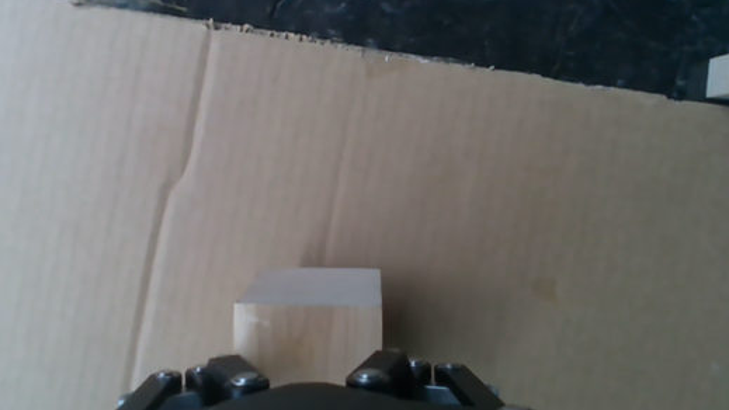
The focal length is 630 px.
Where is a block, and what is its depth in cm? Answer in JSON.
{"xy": [308, 322], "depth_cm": 18.9}
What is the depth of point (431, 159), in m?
0.321
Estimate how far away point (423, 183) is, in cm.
32.1
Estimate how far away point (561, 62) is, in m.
0.322
